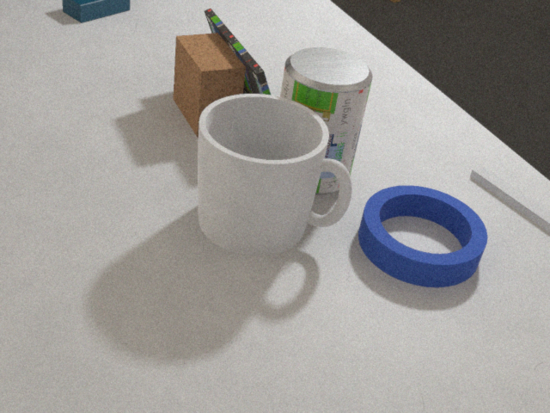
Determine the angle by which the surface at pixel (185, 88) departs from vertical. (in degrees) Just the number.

0

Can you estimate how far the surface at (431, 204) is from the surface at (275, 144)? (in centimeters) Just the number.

14.4

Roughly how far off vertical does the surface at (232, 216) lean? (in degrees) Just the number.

4

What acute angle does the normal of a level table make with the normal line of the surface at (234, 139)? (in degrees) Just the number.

87

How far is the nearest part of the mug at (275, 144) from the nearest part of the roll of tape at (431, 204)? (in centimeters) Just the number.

2.3

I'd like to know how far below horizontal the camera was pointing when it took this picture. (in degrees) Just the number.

37

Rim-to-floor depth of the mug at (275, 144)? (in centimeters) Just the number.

8.5

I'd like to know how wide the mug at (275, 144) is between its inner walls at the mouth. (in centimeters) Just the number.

8.9

